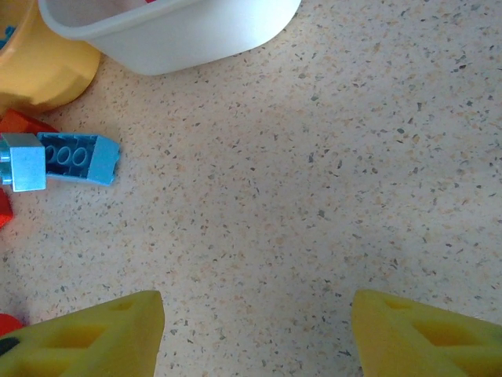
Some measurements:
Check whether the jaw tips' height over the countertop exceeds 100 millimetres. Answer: No
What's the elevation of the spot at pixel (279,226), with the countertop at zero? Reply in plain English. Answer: Measured up from the countertop, the spot at pixel (279,226) is at 0 millimetres.
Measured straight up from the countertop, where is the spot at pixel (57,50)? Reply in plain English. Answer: Measured up from the countertop, the spot at pixel (57,50) is at 41 millimetres.
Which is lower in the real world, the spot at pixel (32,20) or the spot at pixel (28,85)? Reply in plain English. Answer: The one that's lower is the spot at pixel (28,85).
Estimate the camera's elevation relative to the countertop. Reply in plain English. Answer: The camera is 165 millimetres above the countertop.
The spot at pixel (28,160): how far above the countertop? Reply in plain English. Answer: The spot at pixel (28,160) is 38 millimetres above the countertop.
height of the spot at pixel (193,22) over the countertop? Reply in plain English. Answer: Relative to the countertop, the height of the spot at pixel (193,22) is 48 millimetres.
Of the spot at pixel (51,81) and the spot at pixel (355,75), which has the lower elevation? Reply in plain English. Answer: Of the spot at pixel (51,81) and the spot at pixel (355,75), the spot at pixel (355,75) is lower.
